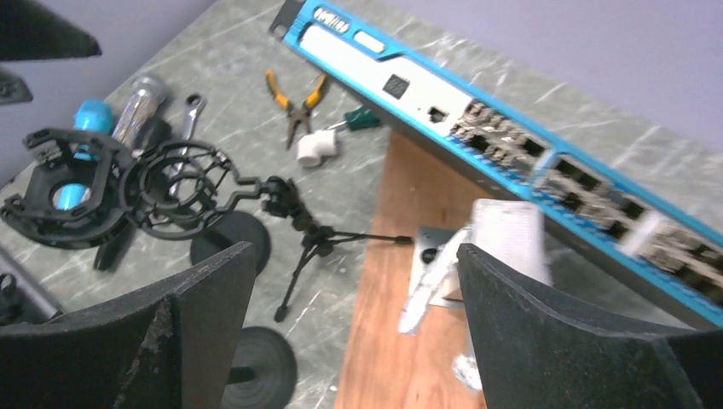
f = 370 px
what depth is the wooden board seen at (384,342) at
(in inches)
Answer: Around 17.5 inches
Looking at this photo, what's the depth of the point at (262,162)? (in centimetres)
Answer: Around 56.6 centimetres
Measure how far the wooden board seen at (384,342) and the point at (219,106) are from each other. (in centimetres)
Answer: Around 45.5 centimetres
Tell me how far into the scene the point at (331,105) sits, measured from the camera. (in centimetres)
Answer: Around 60.1 centimetres
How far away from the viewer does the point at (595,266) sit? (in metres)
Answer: Around 0.477 metres
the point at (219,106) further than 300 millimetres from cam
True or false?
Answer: True
